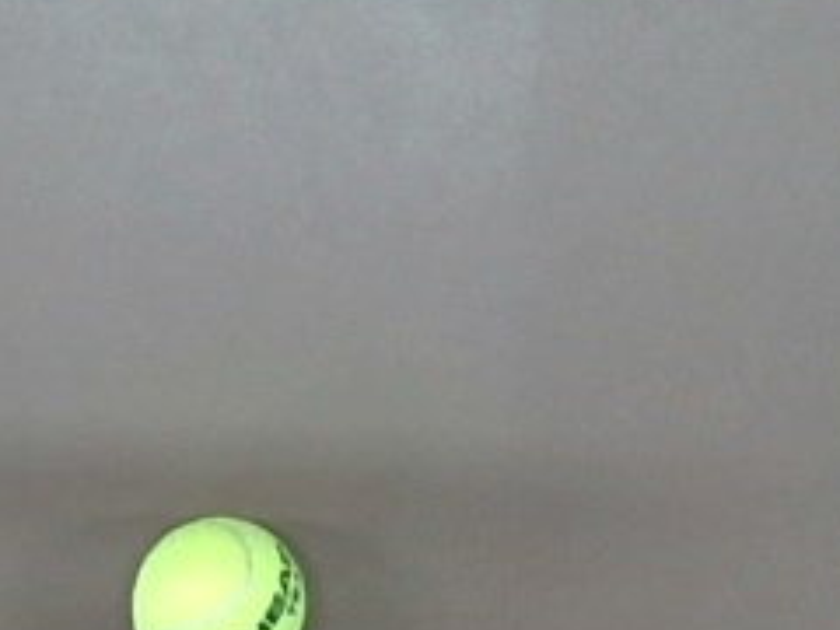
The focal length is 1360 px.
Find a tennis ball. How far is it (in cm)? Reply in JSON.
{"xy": [222, 582], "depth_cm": 48.5}
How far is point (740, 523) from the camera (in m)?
0.547
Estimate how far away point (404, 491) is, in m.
0.544
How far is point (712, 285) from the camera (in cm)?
52.7
